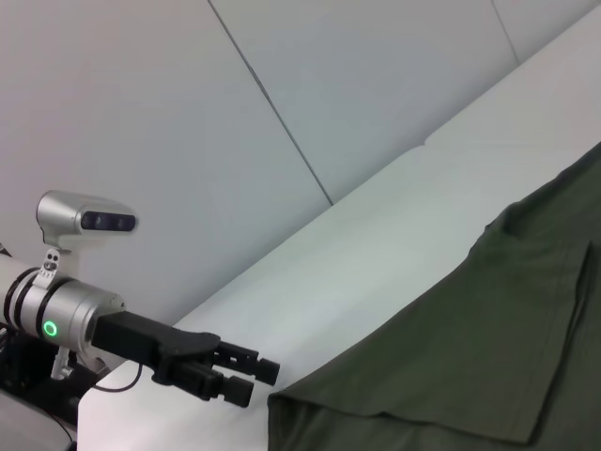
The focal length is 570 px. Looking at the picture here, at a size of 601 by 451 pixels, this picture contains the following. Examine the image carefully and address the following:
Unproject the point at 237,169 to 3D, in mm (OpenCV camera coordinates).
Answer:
(-100, -86, 827)

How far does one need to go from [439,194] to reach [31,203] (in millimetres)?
521

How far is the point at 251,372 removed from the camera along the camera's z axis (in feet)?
1.63

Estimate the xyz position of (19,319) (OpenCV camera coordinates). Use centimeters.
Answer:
(-23.0, 7.3, 46.1)

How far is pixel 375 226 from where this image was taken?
2.282 feet

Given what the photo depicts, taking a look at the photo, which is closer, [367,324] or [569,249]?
[569,249]

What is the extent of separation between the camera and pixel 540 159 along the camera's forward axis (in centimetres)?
60.2

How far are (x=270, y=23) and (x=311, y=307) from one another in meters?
0.42

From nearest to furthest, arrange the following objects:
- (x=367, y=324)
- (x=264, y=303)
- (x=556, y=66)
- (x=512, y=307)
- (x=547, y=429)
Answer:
(x=547, y=429)
(x=512, y=307)
(x=367, y=324)
(x=264, y=303)
(x=556, y=66)

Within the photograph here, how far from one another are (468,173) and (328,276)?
8.11 inches

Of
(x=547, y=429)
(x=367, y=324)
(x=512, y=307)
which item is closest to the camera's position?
(x=547, y=429)

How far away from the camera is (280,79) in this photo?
32.34 inches

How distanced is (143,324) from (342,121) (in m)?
0.50

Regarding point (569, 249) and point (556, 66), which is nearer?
point (569, 249)

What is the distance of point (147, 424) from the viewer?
1.944ft

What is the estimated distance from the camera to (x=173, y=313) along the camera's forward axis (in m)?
0.84

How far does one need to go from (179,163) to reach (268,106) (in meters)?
0.15

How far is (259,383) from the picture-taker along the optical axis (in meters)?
0.54

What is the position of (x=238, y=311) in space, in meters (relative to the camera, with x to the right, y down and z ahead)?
(-0.084, 0.104, 0.713)

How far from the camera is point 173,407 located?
0.59 meters

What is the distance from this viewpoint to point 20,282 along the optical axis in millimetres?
469

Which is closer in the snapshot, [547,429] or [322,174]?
[547,429]

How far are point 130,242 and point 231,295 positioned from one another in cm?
16.3
